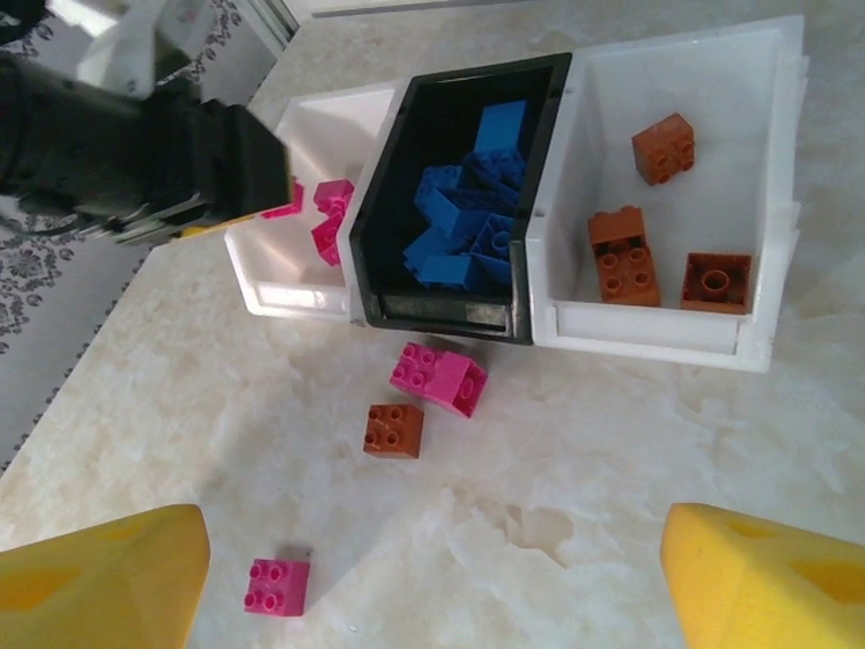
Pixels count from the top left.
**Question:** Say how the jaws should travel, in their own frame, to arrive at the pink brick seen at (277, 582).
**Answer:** 9.6 centimetres to the left / 21.1 centimetres down / 15.9 centimetres forward.

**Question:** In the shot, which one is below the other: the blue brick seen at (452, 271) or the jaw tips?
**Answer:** The jaw tips.

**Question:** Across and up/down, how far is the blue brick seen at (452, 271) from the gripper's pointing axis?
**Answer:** 1.3 centimetres to the right / 4.0 centimetres down.

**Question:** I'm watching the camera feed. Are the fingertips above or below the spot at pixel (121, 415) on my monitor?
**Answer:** Below.

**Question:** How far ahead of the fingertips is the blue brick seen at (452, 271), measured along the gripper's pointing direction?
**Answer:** 24.9 centimetres.

